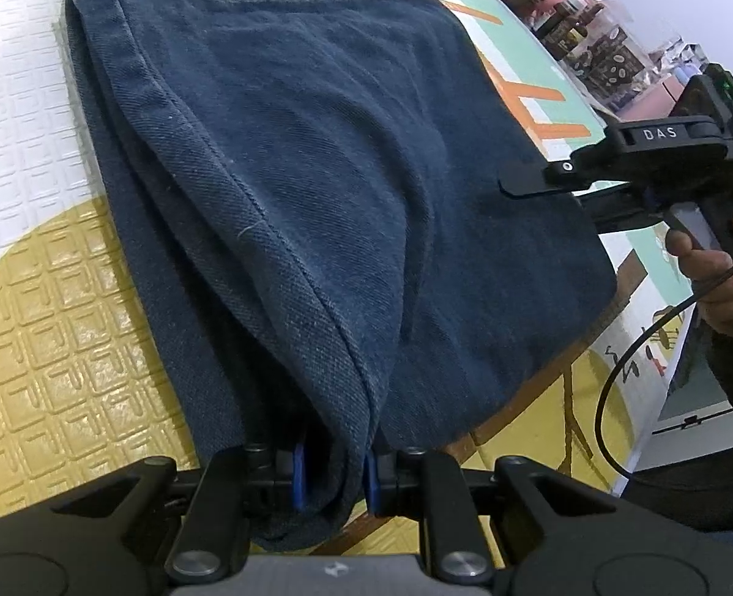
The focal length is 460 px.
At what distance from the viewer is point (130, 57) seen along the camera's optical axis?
0.146m

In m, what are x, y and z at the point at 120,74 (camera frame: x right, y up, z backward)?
(-0.092, 0.087, -0.144)

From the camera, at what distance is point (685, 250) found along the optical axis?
0.773 feet

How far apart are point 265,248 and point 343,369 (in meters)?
0.041

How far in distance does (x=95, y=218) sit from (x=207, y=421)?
3.70 inches

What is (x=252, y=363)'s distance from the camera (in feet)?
0.506

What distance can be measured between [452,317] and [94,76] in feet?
0.672

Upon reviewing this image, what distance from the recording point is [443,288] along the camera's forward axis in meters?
0.216

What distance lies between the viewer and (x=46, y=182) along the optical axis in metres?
0.156

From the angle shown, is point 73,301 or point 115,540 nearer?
point 115,540

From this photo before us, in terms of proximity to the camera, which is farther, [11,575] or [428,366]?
[428,366]

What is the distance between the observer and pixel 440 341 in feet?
0.667

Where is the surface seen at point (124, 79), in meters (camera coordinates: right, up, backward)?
(-0.089, 0.084, -0.143)

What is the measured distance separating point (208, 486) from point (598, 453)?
27.7cm

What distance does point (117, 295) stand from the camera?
0.155 m

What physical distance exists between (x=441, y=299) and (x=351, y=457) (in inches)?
4.44

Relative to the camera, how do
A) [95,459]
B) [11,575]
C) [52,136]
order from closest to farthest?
[11,575] → [95,459] → [52,136]

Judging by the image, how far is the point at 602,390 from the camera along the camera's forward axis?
0.294 meters

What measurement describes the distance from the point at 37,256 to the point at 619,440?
363 millimetres

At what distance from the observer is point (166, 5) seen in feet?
0.575

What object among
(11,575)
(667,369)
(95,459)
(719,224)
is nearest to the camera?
(11,575)

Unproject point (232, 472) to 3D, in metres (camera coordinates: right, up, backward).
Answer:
(-0.026, -0.034, -0.082)
